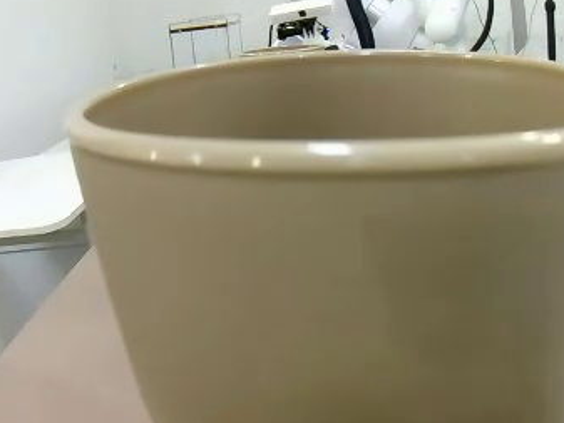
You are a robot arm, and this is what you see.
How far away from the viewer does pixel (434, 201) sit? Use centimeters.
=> 5.5 cm
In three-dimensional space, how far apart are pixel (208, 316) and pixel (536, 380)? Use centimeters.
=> 4.0 cm
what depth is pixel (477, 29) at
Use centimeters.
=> 209.8 cm
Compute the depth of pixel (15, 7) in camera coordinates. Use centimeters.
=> 222.7 cm
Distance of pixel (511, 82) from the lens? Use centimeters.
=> 10.0 cm
